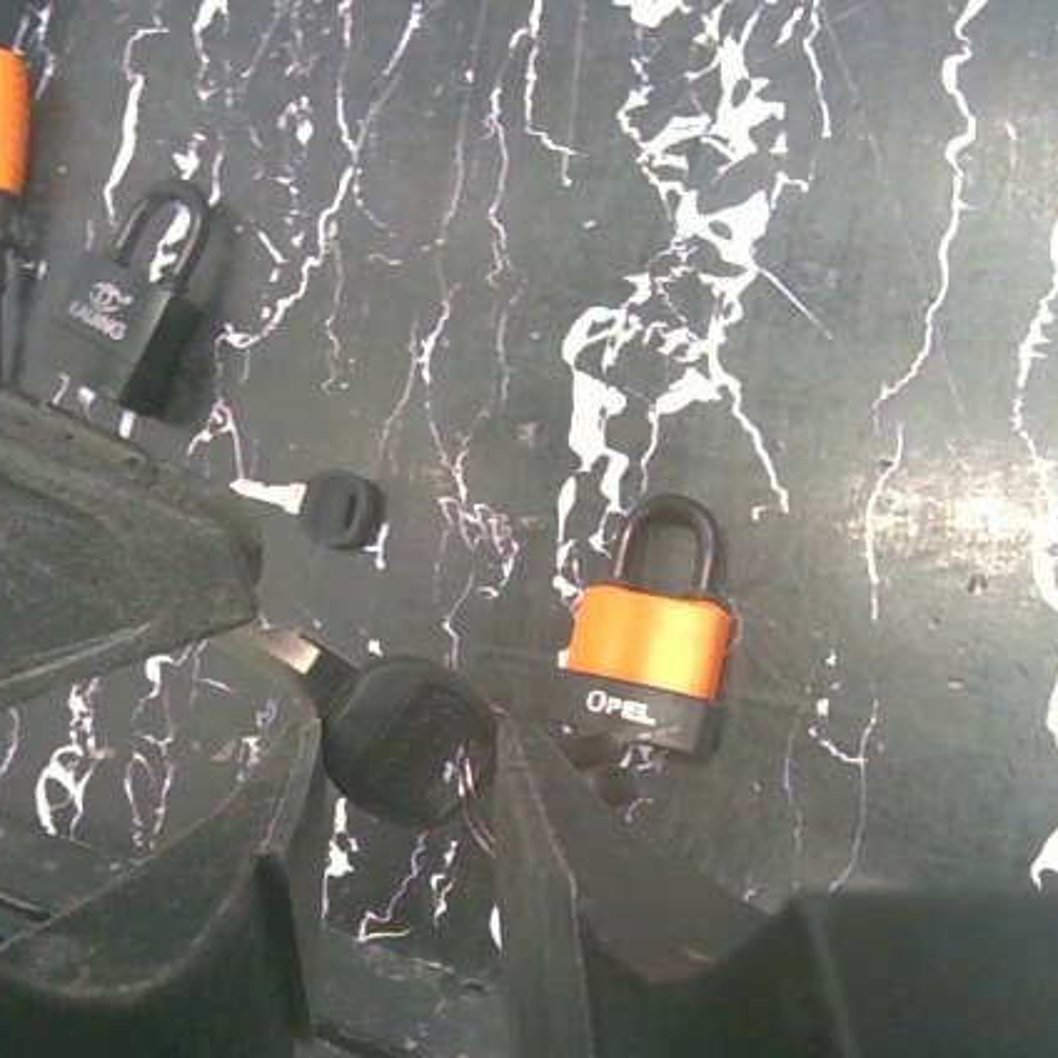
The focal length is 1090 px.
1. What depth does the camera see the padlock at (637,684) at? Answer in a sentence.
It's 29.8 centimeters away.
2. how far away is the black shackle at (175,193) from the camera in this shot
Answer in a sentence.
It's about 41.4 centimeters away.
3. How far into the scene is the key at (402,712), counting from the camera? Tell me briefly.
Somewhere near 14.8 centimeters.
4. Could you tell me the width of the padlock at (637,684)? Tell me briefly.
Probably around 4.2 centimeters.
5. Measure longest side of the padlock at (637,684). Tell me briefly.
Probably 7.1 centimeters.
